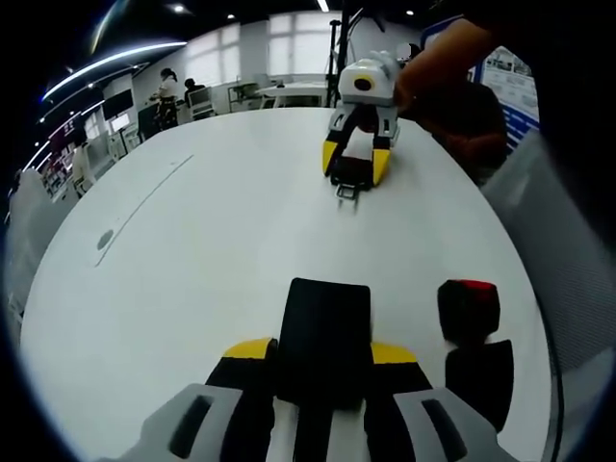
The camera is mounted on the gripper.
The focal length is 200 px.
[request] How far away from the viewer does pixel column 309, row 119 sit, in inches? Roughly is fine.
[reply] Somewhere near 19 in.
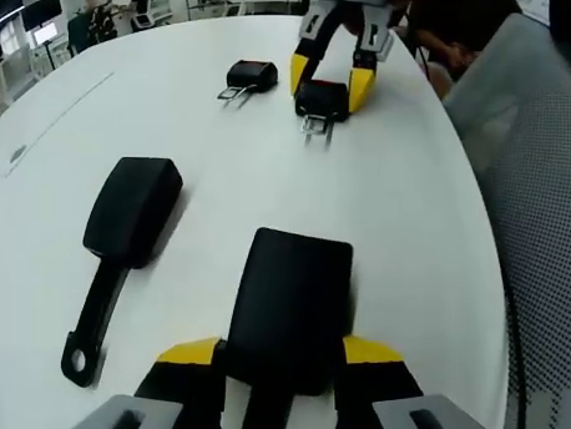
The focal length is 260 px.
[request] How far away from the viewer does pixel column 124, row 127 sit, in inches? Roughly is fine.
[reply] Somewhere near 10 in.
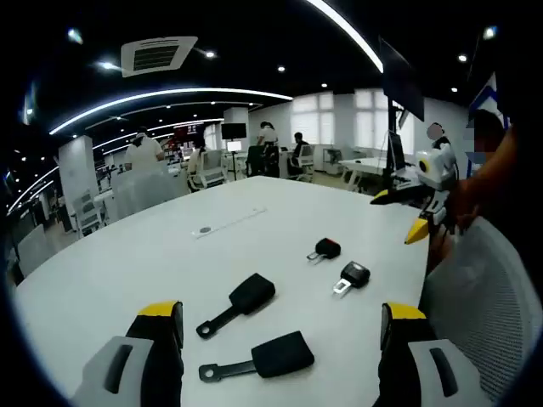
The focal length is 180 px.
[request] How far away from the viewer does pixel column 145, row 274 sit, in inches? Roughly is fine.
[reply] Somewhere near 14 in.
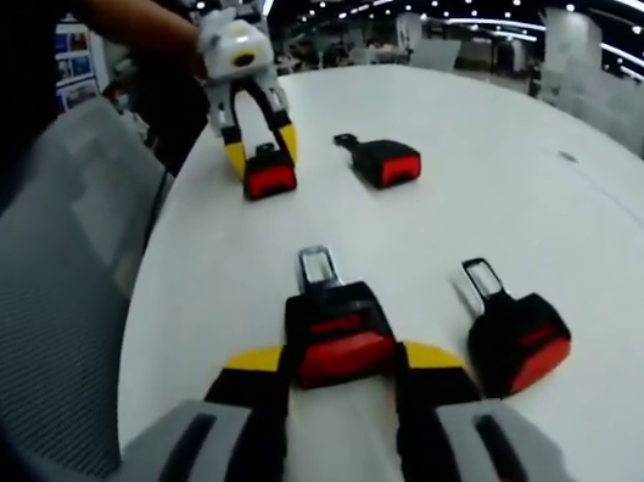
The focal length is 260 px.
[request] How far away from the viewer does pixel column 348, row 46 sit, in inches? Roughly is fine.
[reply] Somewhere near 183 in.
